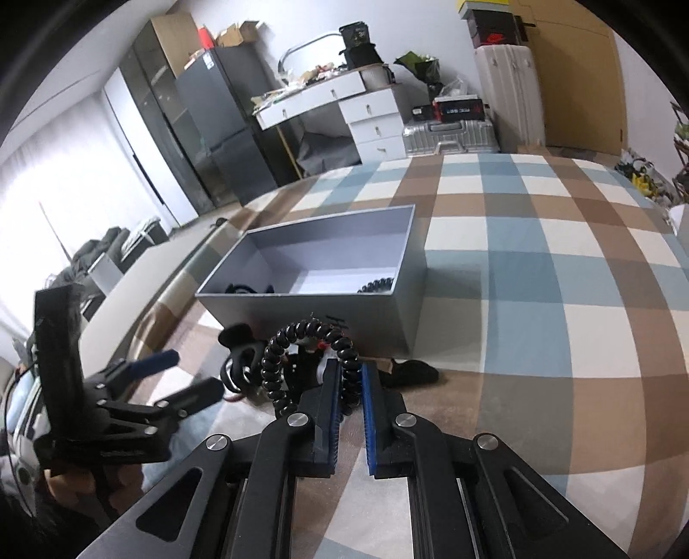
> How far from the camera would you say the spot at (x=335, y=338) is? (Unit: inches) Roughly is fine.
Roughly 5 in.
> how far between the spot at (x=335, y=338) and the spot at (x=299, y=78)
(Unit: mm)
Roughly 1861 mm in a straight line.
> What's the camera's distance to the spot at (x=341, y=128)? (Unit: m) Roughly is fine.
About 1.78 m from the camera.
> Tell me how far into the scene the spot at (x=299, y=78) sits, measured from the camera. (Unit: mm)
The depth is 1249 mm.
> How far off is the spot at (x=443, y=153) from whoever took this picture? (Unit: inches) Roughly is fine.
Its depth is about 43 in.
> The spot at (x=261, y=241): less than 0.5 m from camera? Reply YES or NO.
YES
